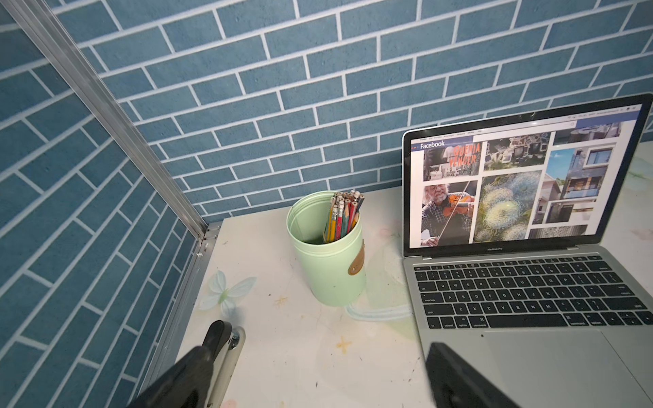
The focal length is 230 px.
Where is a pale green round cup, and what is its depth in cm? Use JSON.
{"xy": [325, 259], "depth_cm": 30.8}
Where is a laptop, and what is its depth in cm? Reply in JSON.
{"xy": [522, 293], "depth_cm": 34.1}
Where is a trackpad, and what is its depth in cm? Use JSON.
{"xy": [558, 367], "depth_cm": 28.1}
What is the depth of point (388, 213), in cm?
50.8
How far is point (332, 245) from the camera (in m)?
0.29
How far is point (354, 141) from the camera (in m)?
0.50
